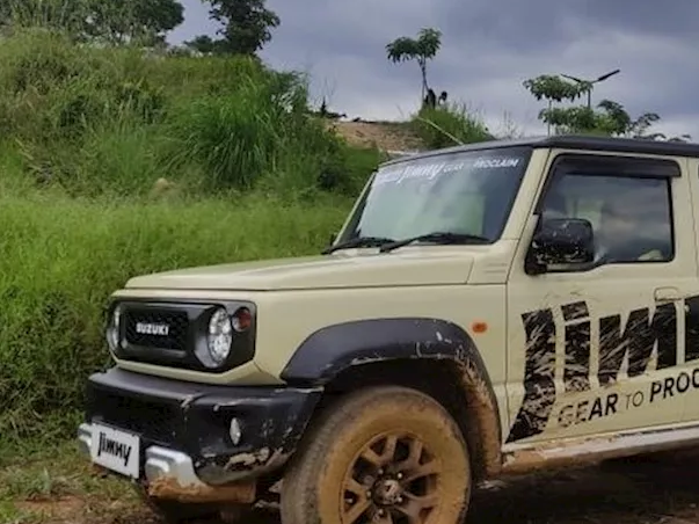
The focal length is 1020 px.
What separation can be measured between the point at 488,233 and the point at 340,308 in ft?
2.71

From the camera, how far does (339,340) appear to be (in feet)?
12.3

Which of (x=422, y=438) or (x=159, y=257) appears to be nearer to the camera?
(x=422, y=438)

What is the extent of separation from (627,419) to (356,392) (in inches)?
54.3

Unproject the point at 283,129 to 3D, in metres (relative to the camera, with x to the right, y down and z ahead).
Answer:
(-0.75, -1.55, 12.20)

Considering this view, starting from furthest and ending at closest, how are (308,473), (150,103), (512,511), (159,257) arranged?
(150,103)
(159,257)
(512,511)
(308,473)

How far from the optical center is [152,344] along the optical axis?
164 inches

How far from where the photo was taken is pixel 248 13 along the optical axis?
56.4 feet

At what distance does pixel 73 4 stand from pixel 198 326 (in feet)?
38.6

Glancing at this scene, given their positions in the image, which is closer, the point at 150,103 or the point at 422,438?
the point at 422,438

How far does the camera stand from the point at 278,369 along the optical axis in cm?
370

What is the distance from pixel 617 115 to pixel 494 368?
491 inches

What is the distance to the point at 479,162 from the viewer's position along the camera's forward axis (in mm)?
4595

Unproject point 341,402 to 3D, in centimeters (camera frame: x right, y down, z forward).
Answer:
(-3, 52, 379)

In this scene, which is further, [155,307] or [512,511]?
[512,511]

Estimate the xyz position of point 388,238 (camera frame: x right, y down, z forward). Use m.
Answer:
(0.19, -0.11, 4.79)

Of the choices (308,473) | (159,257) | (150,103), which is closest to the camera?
(308,473)

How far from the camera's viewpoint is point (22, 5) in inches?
546

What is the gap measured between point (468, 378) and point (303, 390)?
71 centimetres

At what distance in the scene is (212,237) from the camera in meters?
7.95

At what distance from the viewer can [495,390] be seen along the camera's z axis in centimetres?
409

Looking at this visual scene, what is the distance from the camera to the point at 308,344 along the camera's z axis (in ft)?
12.2

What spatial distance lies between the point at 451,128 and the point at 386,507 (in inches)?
441
